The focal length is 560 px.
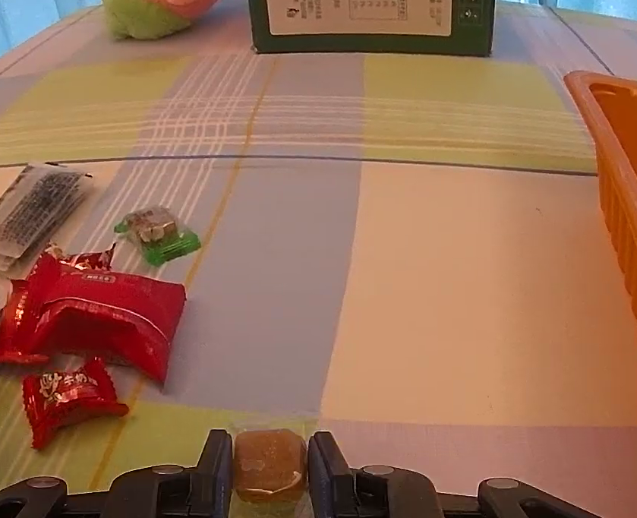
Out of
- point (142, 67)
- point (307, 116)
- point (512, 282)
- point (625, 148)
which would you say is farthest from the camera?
point (142, 67)

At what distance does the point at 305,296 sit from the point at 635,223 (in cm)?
13.7

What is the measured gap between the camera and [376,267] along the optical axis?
0.256 m

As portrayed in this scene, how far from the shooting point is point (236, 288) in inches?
9.83

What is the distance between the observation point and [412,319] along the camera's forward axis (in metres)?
0.232

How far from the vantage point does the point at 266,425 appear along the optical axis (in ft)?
0.640

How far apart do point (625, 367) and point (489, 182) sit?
0.134 m

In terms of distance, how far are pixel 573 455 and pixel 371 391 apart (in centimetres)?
7.8

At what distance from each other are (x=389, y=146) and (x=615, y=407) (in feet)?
0.661

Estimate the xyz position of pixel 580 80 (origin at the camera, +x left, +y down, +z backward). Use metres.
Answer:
(-0.135, -0.093, -0.262)

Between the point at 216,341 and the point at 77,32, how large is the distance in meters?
0.529

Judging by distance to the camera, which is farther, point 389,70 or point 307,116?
point 389,70

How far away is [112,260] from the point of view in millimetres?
268

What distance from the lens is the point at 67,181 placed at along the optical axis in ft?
0.974

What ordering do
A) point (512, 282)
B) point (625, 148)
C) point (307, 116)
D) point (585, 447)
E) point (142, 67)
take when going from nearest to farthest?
point (585, 447), point (512, 282), point (625, 148), point (307, 116), point (142, 67)

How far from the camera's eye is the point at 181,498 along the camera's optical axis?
0.295 ft

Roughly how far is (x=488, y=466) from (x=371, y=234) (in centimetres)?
12.9

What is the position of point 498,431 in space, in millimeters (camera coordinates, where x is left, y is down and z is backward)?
(-65, 60, -189)

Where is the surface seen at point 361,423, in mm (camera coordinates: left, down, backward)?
(-16, 57, -194)

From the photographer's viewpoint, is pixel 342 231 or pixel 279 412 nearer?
pixel 279 412

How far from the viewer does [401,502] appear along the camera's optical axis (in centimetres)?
8.2

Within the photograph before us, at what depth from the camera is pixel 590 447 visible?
18.0 centimetres

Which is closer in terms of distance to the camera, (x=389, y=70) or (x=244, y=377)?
(x=244, y=377)
